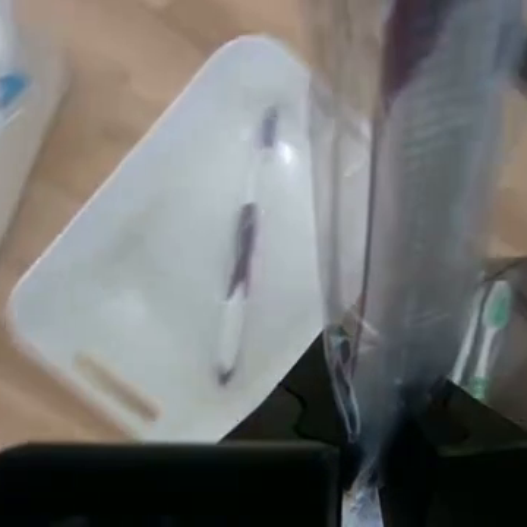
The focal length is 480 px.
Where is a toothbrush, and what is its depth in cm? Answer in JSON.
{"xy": [236, 300], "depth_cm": 31.3}
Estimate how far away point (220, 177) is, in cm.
30.8
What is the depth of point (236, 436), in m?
0.062
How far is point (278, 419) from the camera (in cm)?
6.4
